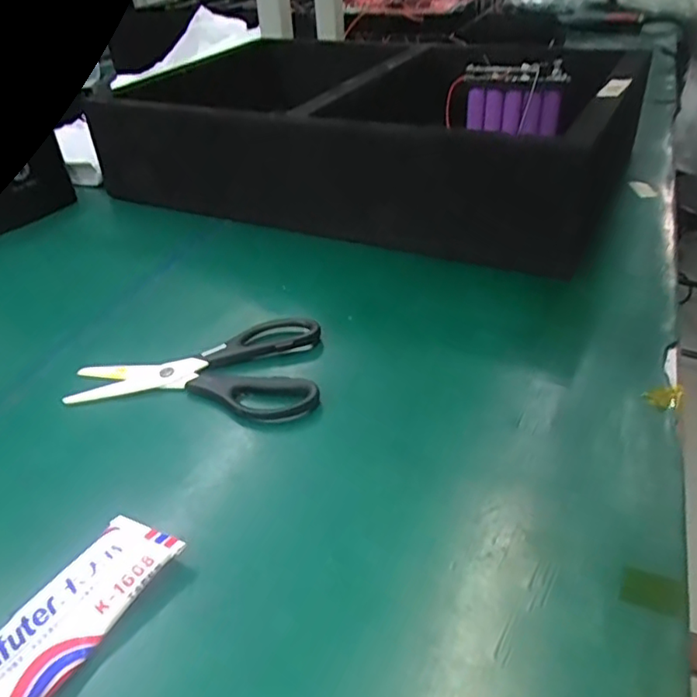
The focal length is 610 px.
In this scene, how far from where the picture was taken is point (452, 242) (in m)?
0.556

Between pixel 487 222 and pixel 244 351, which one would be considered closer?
pixel 244 351

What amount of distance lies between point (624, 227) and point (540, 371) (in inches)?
8.78

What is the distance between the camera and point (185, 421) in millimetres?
418

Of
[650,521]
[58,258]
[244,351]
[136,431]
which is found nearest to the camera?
[650,521]

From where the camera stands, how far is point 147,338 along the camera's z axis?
1.657 feet

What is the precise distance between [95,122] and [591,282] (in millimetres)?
547

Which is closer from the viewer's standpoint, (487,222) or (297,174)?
(487,222)

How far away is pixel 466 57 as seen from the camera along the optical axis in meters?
0.725

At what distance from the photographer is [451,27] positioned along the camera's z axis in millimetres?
1044

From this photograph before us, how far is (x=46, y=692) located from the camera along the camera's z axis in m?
0.269

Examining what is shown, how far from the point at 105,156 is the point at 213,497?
19.74 inches

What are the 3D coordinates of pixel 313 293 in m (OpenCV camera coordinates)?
(-0.031, -0.048, 0.529)

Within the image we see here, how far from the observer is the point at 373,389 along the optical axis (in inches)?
17.30

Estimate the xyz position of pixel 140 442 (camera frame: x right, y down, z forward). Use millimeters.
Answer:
(-140, 63, 408)

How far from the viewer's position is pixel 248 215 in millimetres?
655

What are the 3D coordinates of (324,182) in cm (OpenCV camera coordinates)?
(-2.2, -15.7, 57.6)

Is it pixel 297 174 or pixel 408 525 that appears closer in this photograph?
pixel 408 525

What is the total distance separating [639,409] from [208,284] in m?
0.375

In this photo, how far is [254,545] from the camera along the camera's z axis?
336 millimetres

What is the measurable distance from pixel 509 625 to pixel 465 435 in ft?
0.419

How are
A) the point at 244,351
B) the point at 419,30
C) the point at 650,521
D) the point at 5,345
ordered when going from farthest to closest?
1. the point at 419,30
2. the point at 5,345
3. the point at 244,351
4. the point at 650,521

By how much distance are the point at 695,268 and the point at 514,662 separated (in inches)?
67.74
